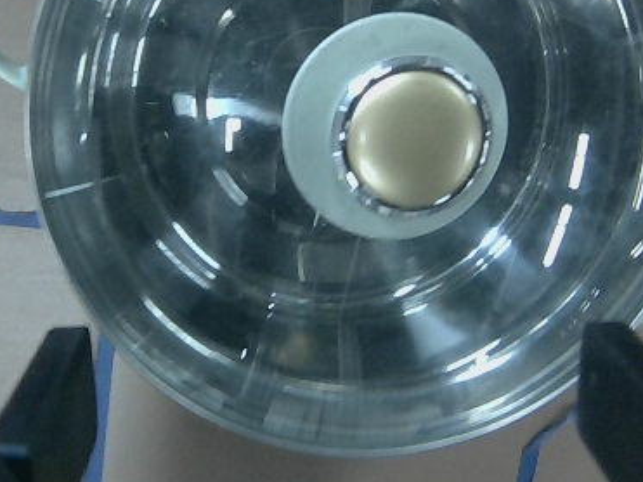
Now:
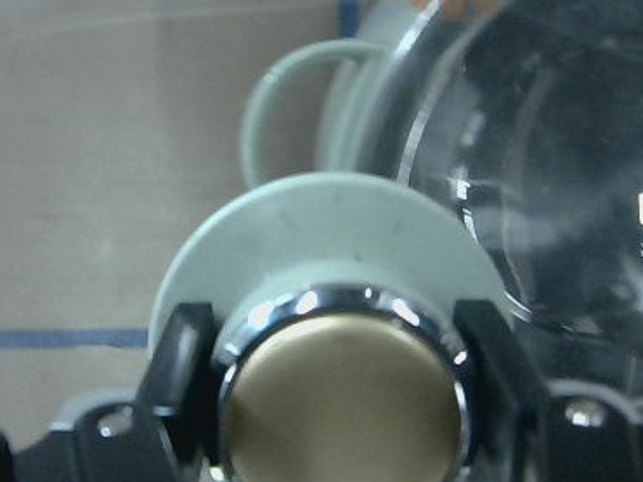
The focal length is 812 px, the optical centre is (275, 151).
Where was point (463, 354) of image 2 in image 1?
moved
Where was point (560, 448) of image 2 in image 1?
on the gripper
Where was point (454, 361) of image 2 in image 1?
moved
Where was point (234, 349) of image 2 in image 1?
moved
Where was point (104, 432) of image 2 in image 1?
on the gripper
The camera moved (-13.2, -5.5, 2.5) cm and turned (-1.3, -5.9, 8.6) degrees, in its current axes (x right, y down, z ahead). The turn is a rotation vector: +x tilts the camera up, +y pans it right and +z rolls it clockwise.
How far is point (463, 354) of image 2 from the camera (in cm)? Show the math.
Same point in image 1: it moved, so can't triangulate
Estimated depth ≈ 12.6 cm
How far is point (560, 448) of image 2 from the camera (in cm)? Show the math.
Same point in image 1: it moves with the camera, so can't triangulate
Estimated depth ≈ 10.2 cm
